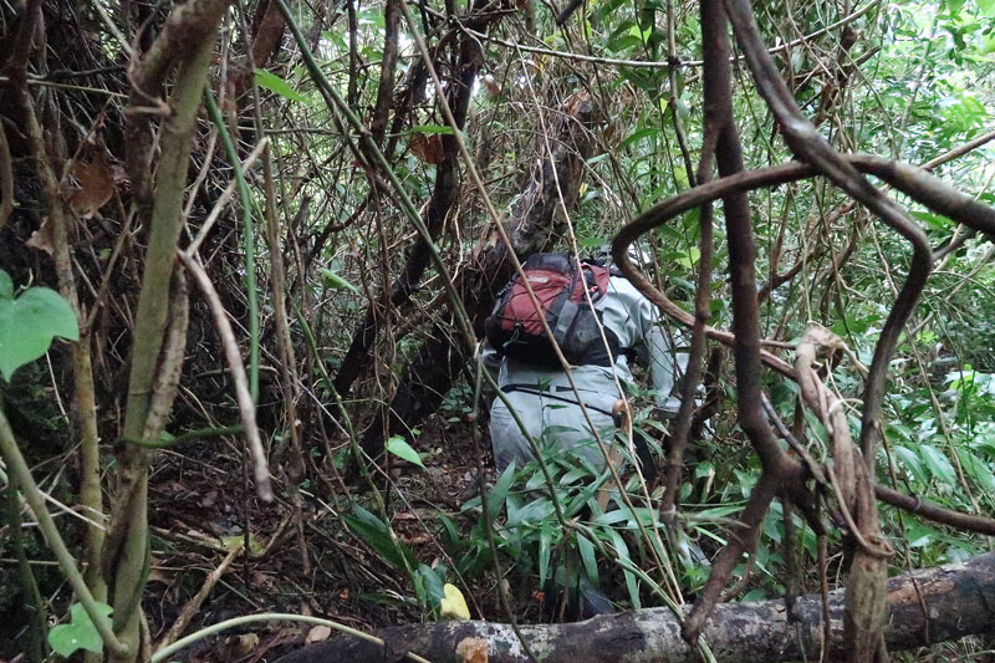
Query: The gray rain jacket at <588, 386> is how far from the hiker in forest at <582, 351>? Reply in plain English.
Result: approx 0.11 meters
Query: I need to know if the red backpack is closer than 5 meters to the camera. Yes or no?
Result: Yes
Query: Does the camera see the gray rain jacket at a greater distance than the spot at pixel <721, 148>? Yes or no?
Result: Yes
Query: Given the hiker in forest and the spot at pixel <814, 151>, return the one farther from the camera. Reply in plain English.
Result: The hiker in forest, by depth.
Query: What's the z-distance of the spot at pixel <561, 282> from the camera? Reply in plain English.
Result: About 2.46 meters from the camera.
